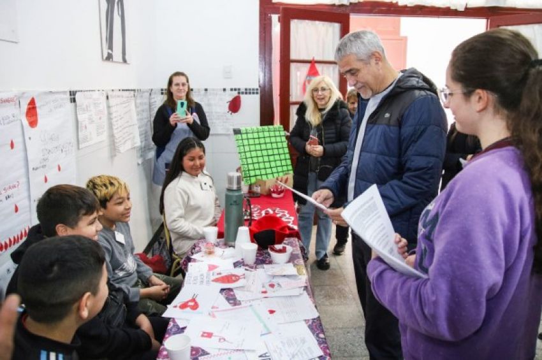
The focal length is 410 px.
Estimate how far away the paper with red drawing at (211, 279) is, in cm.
167.0
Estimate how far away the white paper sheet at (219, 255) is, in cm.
190.8
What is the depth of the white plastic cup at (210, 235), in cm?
202.5
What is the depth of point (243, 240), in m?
1.877
